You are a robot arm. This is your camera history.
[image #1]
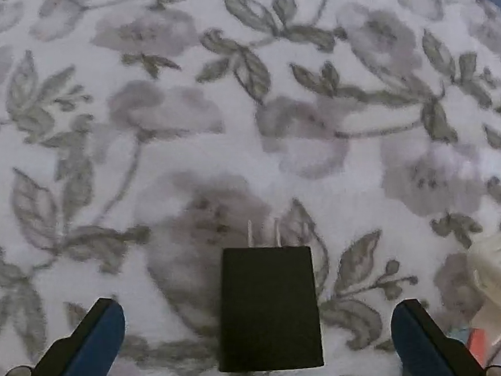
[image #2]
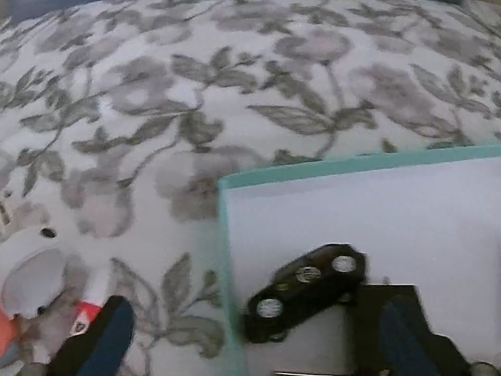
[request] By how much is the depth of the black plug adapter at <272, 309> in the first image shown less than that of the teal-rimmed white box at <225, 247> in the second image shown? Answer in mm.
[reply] 49
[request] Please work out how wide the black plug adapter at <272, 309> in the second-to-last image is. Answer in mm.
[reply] 40
